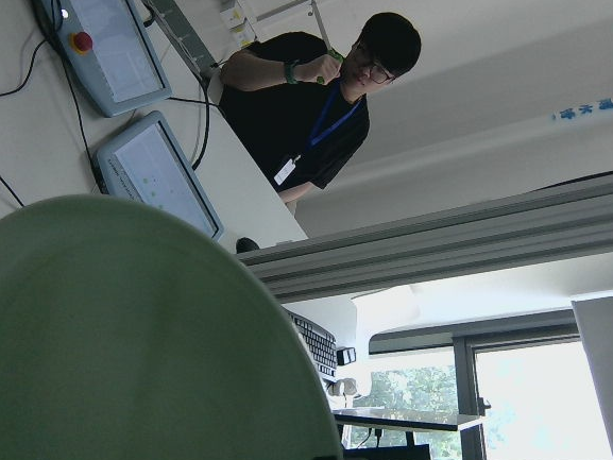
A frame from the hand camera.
Camera distance of pixel [201, 242] (metres)? Reply in plain English.
Around 0.18 meters.
Along the viewing direction, how far away is pixel [198, 155] (metres)? Reply in plain English.
Maybe 1.14 meters.
Which one is less deep in the scene, pixel [273, 91] or pixel [251, 24]? Reply in plain English.
Pixel [273, 91] sits closer.
Tell me the distance between the camera and pixel [262, 30]. Give it in metres. Reply in plain English.
Pixel [262, 30] sits about 2.50 meters away.
Estimate how far from the lens pixel [269, 215] is. Give it in metres. Reply in plain English.
1.41 meters or so.
If I'm looking through this camera, how far away is pixel [192, 271] (metres)? Reply in plain English.
Maybe 0.18 meters.
Report the point-to-point distance between pixel [201, 242] and pixel [269, 215]. Give it in metres. Reply in plain English.
Around 1.23 meters, point to point.
Now find how far pixel [192, 271] is from pixel [262, 30]. Give it in metres. Reply in plain English.
~2.55 meters
